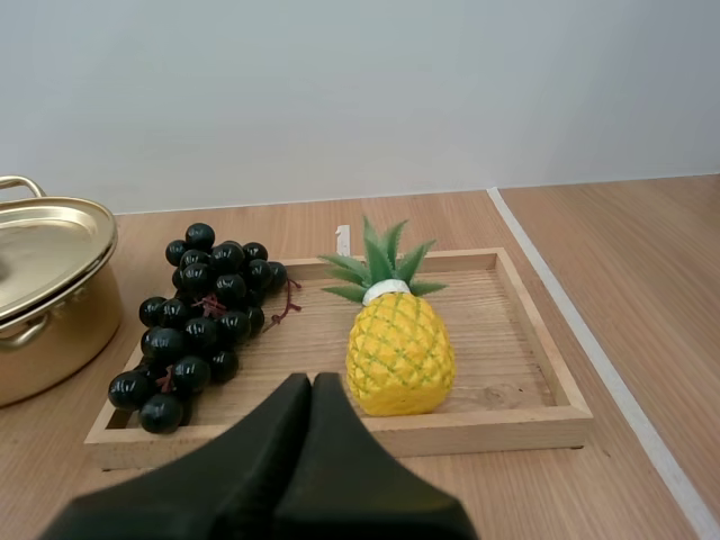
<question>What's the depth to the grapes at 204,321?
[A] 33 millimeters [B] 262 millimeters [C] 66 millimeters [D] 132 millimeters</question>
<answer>[B] 262 millimeters</answer>
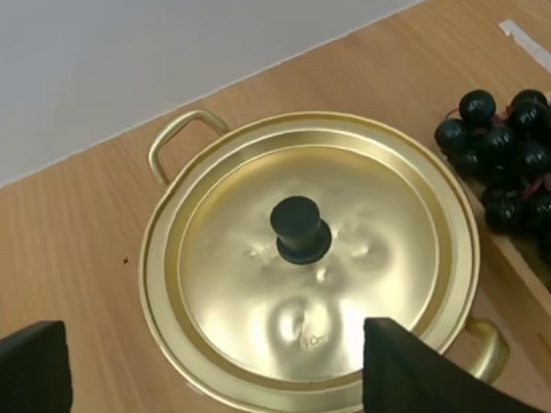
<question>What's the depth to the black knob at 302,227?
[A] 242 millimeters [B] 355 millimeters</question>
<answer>[A] 242 millimeters</answer>
